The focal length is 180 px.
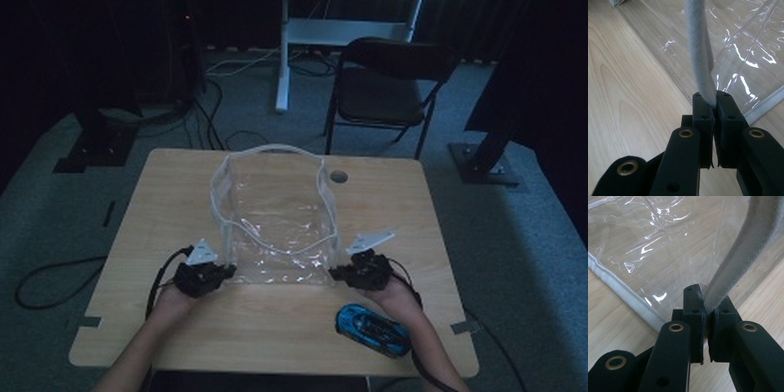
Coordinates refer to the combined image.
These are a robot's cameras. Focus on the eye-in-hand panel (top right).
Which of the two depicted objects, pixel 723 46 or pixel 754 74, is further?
pixel 723 46

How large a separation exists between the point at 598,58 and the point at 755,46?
0.181 m

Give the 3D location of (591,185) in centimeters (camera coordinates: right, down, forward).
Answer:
(-8.0, 7.4, 15.3)

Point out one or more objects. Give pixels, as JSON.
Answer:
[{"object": "trim strip", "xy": [699, 49]}]

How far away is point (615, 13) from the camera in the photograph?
25.0 centimetres

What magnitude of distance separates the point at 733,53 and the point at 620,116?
0.133 m

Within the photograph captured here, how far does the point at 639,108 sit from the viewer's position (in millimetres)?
178

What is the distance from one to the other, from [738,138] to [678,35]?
0.549ft

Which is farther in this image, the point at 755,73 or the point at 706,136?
the point at 755,73

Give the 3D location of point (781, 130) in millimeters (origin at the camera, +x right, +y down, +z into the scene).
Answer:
(81, 27, 147)

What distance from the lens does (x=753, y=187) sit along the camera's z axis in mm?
64

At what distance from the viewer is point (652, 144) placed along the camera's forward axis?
16.0 centimetres

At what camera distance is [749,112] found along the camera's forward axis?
0.518 ft

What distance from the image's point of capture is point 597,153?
0.540 feet

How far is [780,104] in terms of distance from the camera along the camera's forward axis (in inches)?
6.17

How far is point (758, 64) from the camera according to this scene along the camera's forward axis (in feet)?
0.586

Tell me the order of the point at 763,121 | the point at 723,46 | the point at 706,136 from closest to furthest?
1. the point at 706,136
2. the point at 763,121
3. the point at 723,46

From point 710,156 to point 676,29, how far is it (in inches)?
6.97
